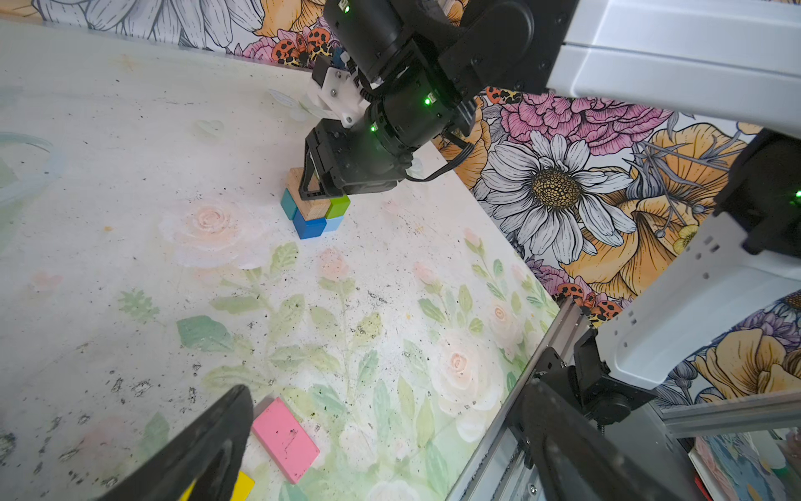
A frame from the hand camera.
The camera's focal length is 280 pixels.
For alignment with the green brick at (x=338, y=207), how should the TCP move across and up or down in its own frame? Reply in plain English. Go 2.6 inches to the left and 1.7 inches down.
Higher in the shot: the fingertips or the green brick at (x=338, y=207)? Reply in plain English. In the shot, the green brick at (x=338, y=207) appears higher than the fingertips.
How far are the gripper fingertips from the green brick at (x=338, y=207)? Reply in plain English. That's about 12.0 inches.
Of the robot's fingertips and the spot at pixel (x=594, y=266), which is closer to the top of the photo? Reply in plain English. The spot at pixel (x=594, y=266) is nearer the top of the photo than the robot's fingertips.
